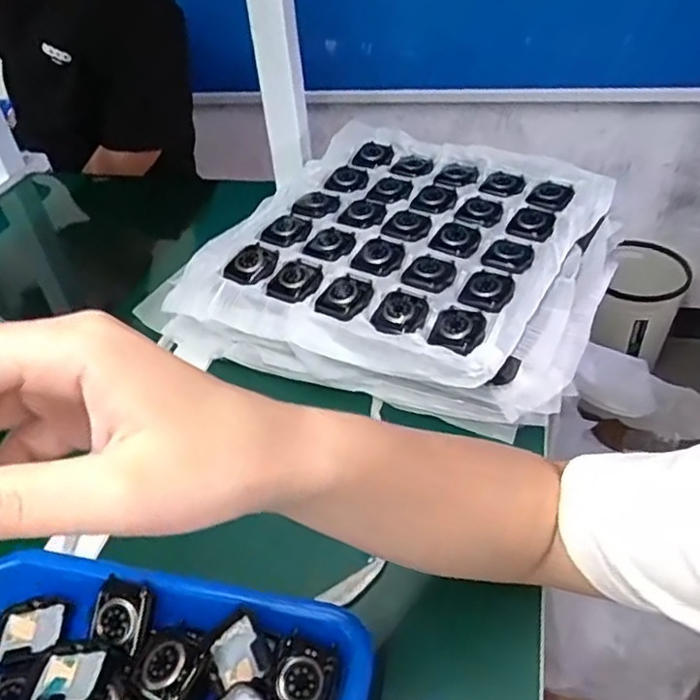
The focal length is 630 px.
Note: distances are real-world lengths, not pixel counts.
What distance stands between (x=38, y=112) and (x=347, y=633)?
1.112 m

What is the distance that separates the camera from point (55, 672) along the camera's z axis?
0.344 meters

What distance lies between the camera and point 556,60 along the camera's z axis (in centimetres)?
105.1

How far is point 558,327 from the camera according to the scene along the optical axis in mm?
475

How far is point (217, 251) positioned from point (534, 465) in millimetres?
344

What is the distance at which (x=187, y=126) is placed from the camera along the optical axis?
46.39 inches

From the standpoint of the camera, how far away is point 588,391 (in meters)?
0.903

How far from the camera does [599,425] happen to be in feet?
3.158

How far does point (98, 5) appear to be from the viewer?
98.1 centimetres

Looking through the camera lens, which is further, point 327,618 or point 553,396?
point 553,396

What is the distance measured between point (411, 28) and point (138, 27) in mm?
434

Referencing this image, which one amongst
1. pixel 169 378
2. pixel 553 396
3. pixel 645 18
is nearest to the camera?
pixel 169 378

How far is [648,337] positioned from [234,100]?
87.3 centimetres

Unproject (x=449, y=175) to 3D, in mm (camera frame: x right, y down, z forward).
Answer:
(94, -165, 601)

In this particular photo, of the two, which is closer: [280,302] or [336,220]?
[280,302]

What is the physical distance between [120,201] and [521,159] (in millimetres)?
869

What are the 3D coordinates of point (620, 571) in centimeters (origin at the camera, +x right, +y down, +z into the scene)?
(12.8, 10.5, 29.9)

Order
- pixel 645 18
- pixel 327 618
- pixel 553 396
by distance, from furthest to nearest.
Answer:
pixel 645 18
pixel 553 396
pixel 327 618

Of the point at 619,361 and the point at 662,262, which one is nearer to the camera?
the point at 619,361

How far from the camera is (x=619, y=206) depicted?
1142mm

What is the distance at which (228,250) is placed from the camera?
56.2cm

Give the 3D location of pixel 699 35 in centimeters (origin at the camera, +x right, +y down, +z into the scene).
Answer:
(44.8, -40.3, 81.1)

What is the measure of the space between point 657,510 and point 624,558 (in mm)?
28
